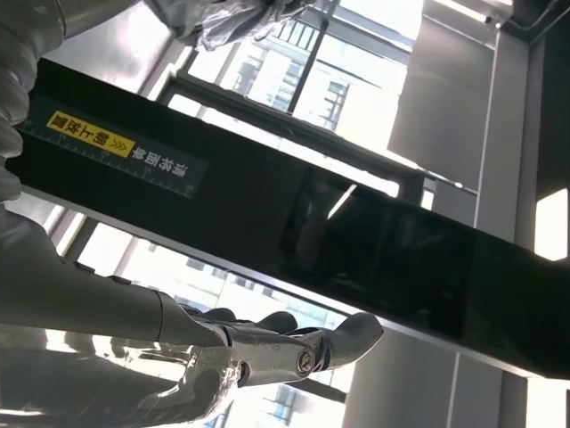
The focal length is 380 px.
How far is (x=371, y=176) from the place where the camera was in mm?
3071

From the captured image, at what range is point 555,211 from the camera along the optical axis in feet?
6.98

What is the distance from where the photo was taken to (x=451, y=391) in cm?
270.9

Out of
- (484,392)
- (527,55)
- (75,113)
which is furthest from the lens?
(527,55)

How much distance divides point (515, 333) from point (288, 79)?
3.03 m

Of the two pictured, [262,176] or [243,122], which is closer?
[262,176]

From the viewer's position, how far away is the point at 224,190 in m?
0.41

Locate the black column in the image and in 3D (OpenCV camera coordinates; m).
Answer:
(403, 258), at (0.134, 0.050, 0.437)

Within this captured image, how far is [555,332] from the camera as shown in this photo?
0.45 meters

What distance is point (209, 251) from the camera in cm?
38.9

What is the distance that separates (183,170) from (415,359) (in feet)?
9.07

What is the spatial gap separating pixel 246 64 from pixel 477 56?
224.9 cm

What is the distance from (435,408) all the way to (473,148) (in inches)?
84.36

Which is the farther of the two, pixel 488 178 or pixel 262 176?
pixel 488 178

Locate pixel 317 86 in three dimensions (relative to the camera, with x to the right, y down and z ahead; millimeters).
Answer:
(272, -1068, 3239)

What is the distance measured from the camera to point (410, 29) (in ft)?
11.81

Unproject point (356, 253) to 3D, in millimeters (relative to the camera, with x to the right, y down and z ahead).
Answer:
(79, 44, 426)

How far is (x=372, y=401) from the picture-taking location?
2579 millimetres
